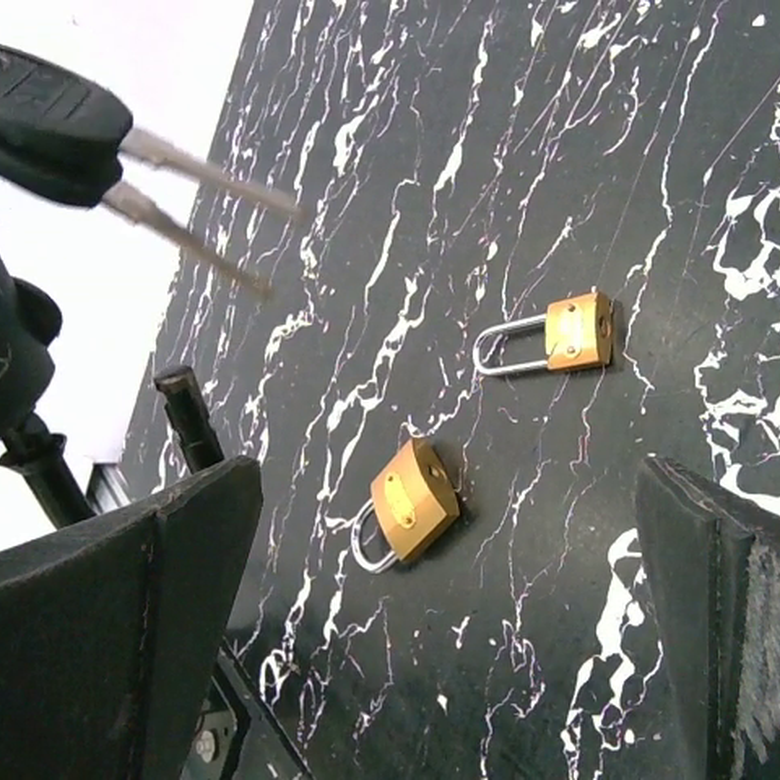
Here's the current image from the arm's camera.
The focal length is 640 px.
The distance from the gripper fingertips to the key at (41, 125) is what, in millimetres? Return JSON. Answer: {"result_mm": 99}
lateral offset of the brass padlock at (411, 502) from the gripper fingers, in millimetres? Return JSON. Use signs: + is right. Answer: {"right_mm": -24}
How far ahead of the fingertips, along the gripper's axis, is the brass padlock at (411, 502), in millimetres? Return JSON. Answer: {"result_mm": 74}
